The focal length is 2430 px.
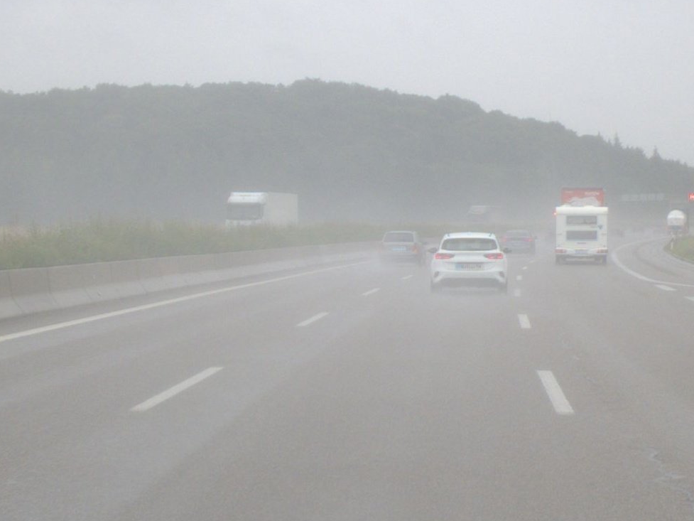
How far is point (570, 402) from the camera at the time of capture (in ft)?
70.7

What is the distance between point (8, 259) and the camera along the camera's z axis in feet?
131

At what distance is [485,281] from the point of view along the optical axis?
179 feet

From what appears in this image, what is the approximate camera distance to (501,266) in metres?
54.6

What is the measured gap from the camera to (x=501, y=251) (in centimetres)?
5470
